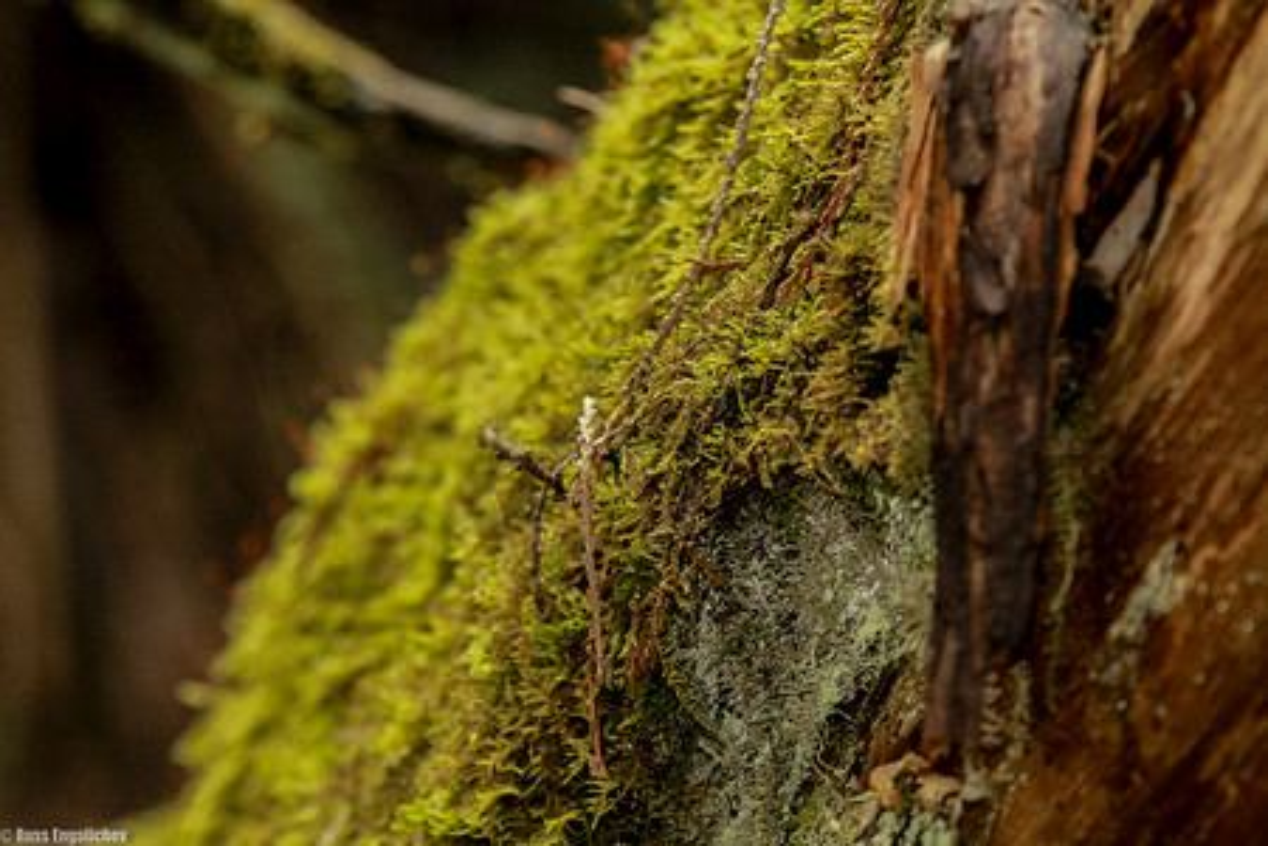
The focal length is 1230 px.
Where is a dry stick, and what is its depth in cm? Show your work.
Location: (593, 582)
Edges: (584, 401), (598, 776)
Span in pixels = √((598 - 584)² + (776 - 401)²) = 375 px
True span ≈ 7.5 cm
Depth = focal length · true span / span in pixels = 1230 · 7.5 / 375 = 24.6 cm
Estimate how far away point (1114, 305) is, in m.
0.202
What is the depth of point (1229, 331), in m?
0.192
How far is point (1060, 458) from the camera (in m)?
0.202
